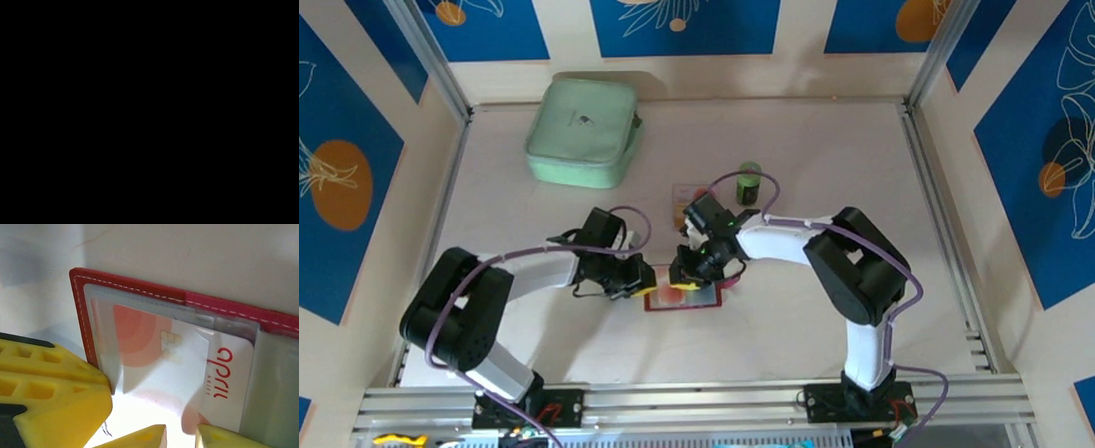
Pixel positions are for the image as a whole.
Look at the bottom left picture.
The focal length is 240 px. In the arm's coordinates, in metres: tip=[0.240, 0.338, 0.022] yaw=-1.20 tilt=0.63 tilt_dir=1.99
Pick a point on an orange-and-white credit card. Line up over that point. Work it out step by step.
Orange-and-white credit card: at (187, 369)
Spot straight below the gripper: (189, 429)
Gap right in the picture: about -0.001 m
Gap up in the picture: about 0.027 m
Picture right, in the arm's axes = (cos(yaw), sin(yaw)) = (cos(-1.20), sin(-1.20)) = (0.362, -0.932)
Picture up, in the arm's axes = (-sin(yaw), cos(yaw)) = (0.932, 0.362)
Move = gap right * picture right + gap up * picture up = -0.001 * (0.362, -0.932) + 0.027 * (0.932, 0.362) = (0.025, 0.011) m
New position = tip + move = (0.240, 0.338) + (0.025, 0.011) = (0.265, 0.349) m
Length of the move = sqrt(0.025^2 + 0.011^2) = 0.027 m
Lined up already (within 0.02 m)? 0.027 >= 0.02, so no
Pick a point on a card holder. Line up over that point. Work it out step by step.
Card holder: at (132, 289)
Spot straight below the gripper: (189, 429)
Gap right in the picture: about -0.026 m
Gap up in the picture: about 0.052 m
Picture right, in the arm's axes = (cos(yaw), sin(yaw)) = (cos(-1.20), sin(-1.20)) = (0.362, -0.932)
Picture up, in the arm's axes = (-sin(yaw), cos(yaw)) = (0.932, 0.362)
Move = gap right * picture right + gap up * picture up = -0.026 * (0.362, -0.932) + 0.052 * (0.932, 0.362) = (0.039, 0.043) m
New position = tip + move = (0.240, 0.338) + (0.039, 0.043) = (0.279, 0.381) m
Length of the move = sqrt(0.039^2 + 0.043^2) = 0.058 m
Lined up already (within 0.02 m)? 0.058 >= 0.02, so no
